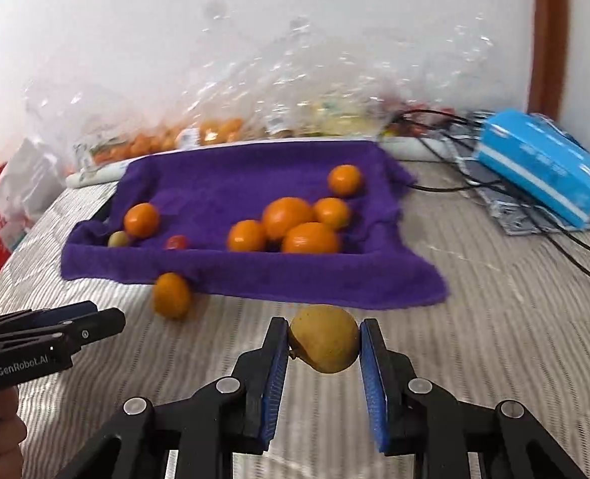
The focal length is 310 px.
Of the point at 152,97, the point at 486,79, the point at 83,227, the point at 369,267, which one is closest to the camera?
the point at 369,267

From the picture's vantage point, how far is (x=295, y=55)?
0.432 meters

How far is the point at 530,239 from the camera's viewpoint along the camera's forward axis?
24.1 centimetres

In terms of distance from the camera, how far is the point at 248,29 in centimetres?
44.0

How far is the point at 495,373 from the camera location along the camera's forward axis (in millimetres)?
157

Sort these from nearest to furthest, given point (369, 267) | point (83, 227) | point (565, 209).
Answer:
point (369, 267) → point (565, 209) → point (83, 227)

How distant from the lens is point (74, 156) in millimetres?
463

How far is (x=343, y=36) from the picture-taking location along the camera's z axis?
436 mm

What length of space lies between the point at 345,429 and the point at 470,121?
39.7 centimetres

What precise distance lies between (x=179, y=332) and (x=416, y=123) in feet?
1.200

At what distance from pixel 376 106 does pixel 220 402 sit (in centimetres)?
39.9

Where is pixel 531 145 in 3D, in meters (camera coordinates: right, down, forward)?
(0.239, -0.101, 0.239)

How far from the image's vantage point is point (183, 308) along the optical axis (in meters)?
0.229

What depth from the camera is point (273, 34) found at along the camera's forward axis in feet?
1.454

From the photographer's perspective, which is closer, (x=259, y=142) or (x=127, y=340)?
(x=127, y=340)

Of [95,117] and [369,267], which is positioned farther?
[95,117]

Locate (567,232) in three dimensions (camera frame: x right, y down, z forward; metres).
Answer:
(0.274, -0.010, 0.223)

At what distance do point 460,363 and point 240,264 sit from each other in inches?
6.75

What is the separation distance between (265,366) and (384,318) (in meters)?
0.143

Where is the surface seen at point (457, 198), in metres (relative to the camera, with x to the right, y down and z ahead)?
(0.178, -0.046, 0.305)

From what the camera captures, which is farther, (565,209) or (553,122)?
(553,122)

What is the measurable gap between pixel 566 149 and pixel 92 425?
1.659 ft

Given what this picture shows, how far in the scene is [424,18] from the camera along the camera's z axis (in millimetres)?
396
